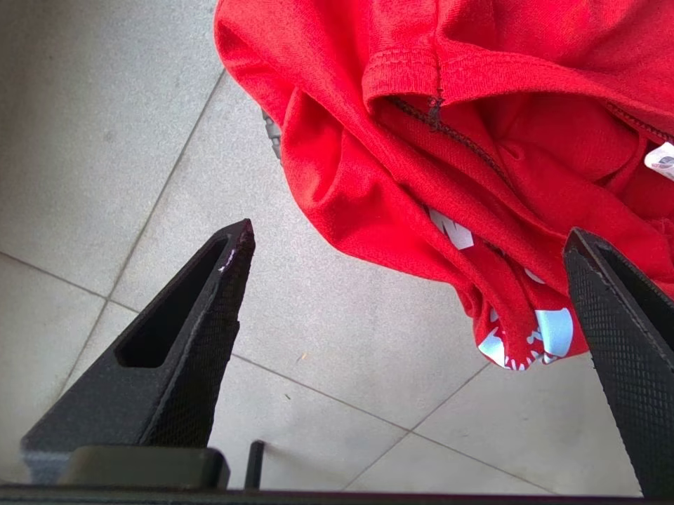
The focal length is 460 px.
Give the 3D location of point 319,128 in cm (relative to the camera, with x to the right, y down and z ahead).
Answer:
(-0.7, -4.7, 17.2)

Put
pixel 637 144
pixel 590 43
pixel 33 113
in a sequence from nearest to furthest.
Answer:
pixel 590 43 → pixel 637 144 → pixel 33 113

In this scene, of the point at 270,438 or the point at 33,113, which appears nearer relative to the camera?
the point at 33,113

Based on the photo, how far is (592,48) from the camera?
13.9 cm

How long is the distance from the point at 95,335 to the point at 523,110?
780 mm

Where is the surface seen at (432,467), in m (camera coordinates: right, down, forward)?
(0.207, 0.472, 0.976)

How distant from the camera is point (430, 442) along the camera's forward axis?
0.924 m

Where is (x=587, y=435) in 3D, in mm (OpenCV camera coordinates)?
(528, 386, 916)

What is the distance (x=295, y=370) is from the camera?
804 mm

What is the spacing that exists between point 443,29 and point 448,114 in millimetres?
25

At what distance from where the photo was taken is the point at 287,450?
36.73 inches

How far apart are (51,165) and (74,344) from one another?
32.0 centimetres

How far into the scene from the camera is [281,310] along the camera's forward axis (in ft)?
2.395

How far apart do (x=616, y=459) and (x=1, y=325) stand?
1.228m

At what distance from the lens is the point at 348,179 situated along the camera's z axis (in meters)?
0.162

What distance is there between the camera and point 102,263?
68.3 centimetres

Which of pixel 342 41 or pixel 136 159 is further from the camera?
pixel 136 159

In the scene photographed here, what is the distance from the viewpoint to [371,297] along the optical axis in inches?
28.03

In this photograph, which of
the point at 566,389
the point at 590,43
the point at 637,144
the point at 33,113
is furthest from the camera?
the point at 566,389

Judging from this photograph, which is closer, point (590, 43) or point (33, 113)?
point (590, 43)

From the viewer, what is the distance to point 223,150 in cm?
58.7

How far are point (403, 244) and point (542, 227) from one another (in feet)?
0.168

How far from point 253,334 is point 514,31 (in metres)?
0.678
